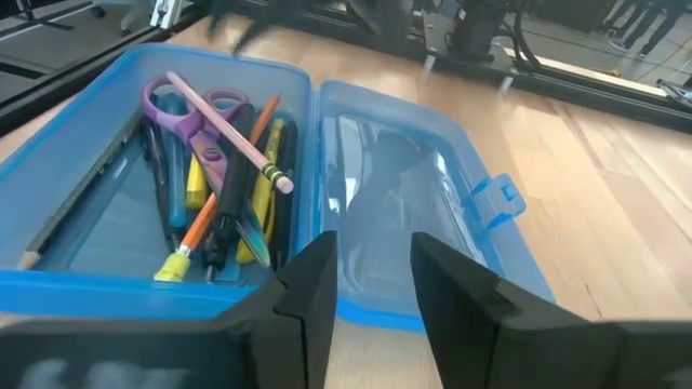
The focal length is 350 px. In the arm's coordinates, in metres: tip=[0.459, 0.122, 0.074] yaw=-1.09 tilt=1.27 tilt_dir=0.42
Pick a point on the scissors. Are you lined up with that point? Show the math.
Scissors: pixel (190, 125)
Where the gripper would land, going straight down: (335, 372)
Offset right in the picture ~ -0.106 m
Offset up in the picture ~ 0.131 m
Picture right, in the arm's axes = (cos(yaw), sin(yaw)) = (cos(-1.09), sin(-1.09)) = (0.462, -0.887)
Picture up, in the arm's axes = (-sin(yaw), cos(yaw)) = (0.887, 0.462)
Move = offset right * picture right + offset up * picture up = -0.106 * (0.462, -0.887) + 0.131 * (0.887, 0.462) = (0.067, 0.155) m
New position = tip + move = (0.459, 0.122) + (0.067, 0.155) = (0.526, 0.277) m
Distance to move = sqrt(0.067**2 + 0.155**2) = 0.169 m
Lined up (within 0.02 m)? 0.169 >= 0.02, so no
